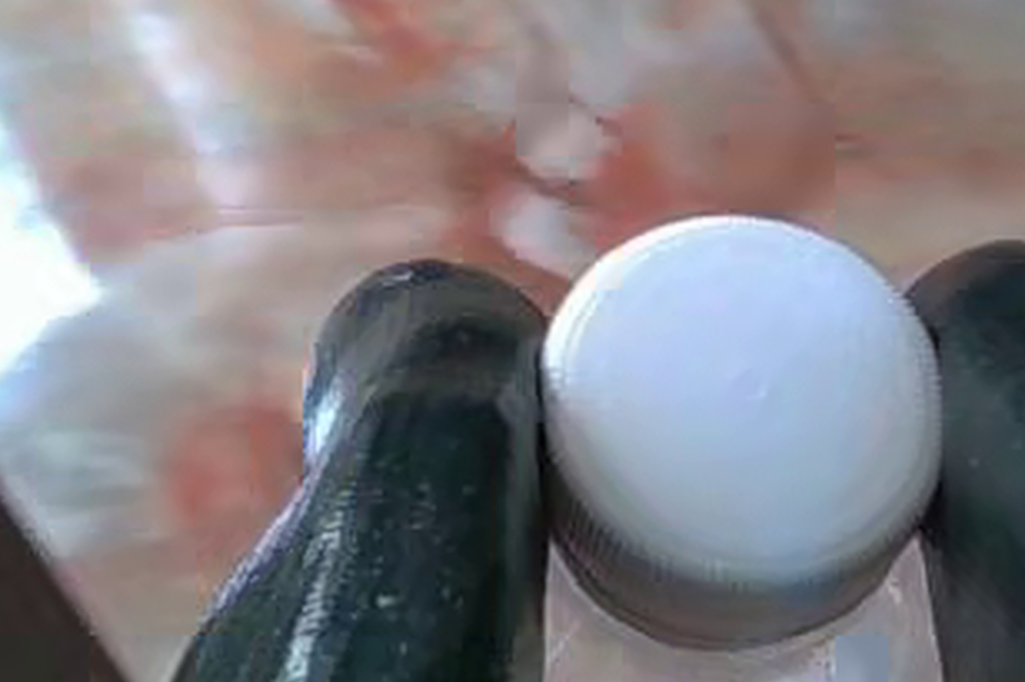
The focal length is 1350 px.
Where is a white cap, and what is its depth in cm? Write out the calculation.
Pixel: (737, 377)
Edges: (742, 217), (742, 643)
Apparent span = 643 - 217 = 426 px
Real span ≈ 3.1 cm
Distance = focal length * real span / apparent span = 1350 * 3.1 / 426 = 9.8 cm
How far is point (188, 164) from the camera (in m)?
0.403
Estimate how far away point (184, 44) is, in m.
0.445
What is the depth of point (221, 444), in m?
0.327
